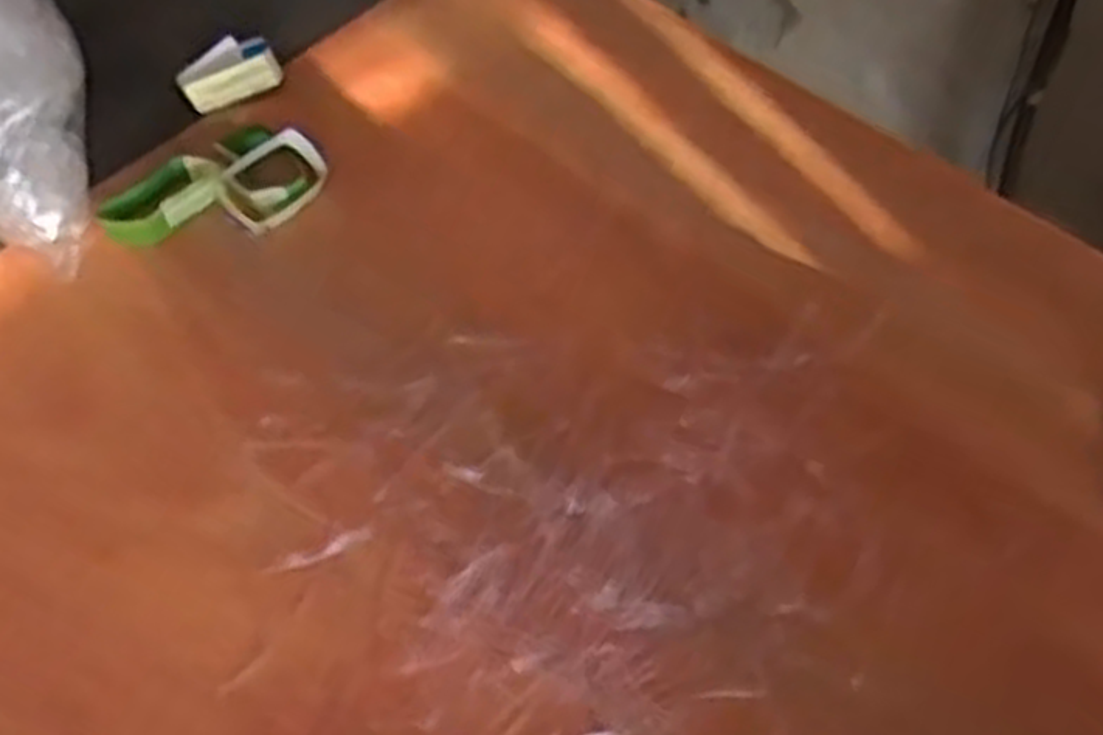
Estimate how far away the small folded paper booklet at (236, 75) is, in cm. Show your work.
Edge pixels: (183, 97), (273, 52)
Physical size ≈ 7.1 cm
Size in pixels = sqrt((273 - 183)^2 + (97 - 52)^2) = 101 px
Focal length ≈ 1200 px
Distance from the camera = focal length * physical size / size in pixels = 1200 * 7.1 / 101 = 84.4 cm
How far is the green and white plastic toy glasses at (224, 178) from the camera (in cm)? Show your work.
Edge pixels: (108, 236), (319, 147)
Physical size ≈ 14.7 cm
Size in pixels = sqrt((319 - 108)^2 + (236 - 147)^2) = 229 px
Distance from the camera = focal length * physical size / size in pixels = 1200 * 14.7 / 229 = 77.0 cm
